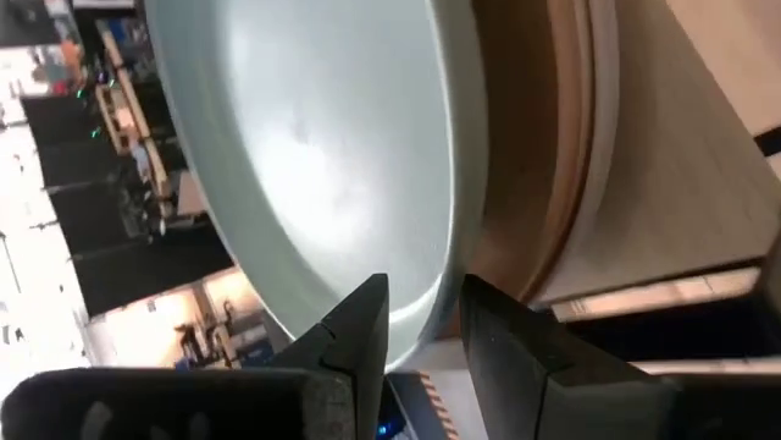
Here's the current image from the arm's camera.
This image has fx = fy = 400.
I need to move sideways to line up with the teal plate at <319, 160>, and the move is 4 centimeters to the left.
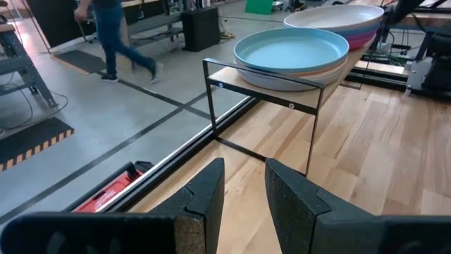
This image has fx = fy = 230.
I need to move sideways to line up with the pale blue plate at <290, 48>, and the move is 11 centimeters to the right.
